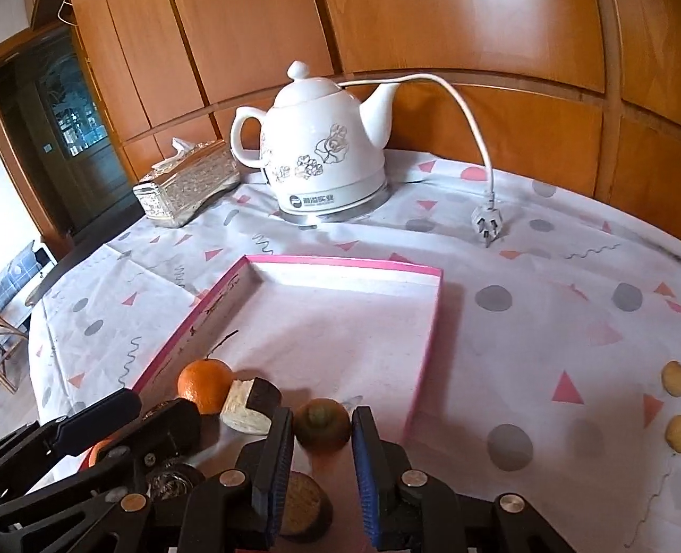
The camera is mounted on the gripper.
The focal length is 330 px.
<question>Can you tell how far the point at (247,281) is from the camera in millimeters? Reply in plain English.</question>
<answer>Close to 311 millimeters.</answer>
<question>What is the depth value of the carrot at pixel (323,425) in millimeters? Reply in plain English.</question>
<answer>Maybe 101 millimeters.</answer>
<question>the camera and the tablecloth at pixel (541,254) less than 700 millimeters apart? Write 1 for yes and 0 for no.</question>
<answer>1</answer>
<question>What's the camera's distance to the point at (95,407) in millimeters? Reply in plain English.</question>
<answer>Somewhere near 121 millimeters.</answer>
